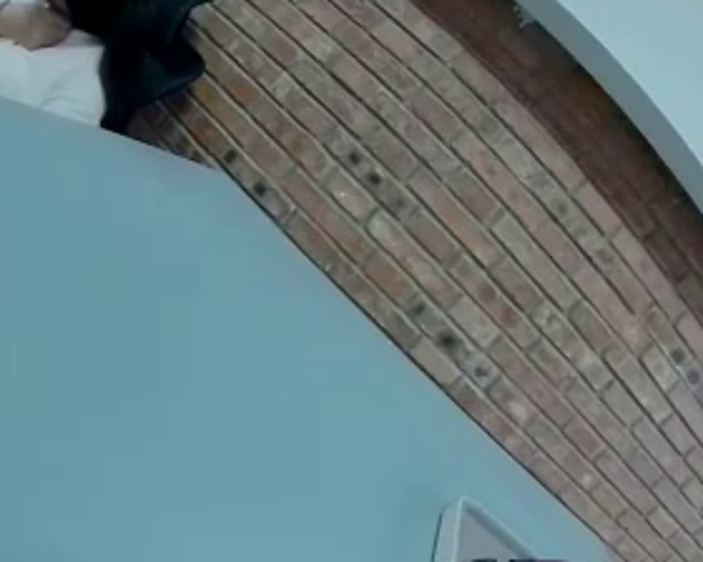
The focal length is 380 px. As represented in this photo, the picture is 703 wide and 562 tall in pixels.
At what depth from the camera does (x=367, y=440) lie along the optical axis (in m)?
0.398

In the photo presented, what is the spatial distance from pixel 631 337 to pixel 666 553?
2.094 ft

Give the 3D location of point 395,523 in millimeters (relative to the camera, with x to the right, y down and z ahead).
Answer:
(27, 216, 299)

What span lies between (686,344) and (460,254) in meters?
0.546

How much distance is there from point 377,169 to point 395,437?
1.777 ft

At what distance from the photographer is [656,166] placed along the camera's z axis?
2.073ft

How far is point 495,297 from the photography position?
723 mm

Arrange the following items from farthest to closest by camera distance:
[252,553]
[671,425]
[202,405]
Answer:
[671,425], [202,405], [252,553]

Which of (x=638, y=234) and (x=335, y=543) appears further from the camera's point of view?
(x=638, y=234)

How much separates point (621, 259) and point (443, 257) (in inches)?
14.62

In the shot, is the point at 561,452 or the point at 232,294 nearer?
the point at 232,294

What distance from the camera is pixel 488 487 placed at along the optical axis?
490 mm

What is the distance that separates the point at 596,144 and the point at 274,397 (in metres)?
0.749

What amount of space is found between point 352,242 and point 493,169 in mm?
314

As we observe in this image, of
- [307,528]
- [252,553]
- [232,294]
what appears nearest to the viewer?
[252,553]

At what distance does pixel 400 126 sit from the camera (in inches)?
30.69

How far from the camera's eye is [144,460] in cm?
21.4

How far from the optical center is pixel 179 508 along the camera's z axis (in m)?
0.200

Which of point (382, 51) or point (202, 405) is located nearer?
point (202, 405)

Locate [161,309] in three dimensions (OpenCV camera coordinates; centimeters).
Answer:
(-17.0, 2.0, 35.3)

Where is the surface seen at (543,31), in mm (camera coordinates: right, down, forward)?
(352, -554, 701)

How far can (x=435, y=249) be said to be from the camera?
75.7 cm

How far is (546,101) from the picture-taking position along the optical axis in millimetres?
700
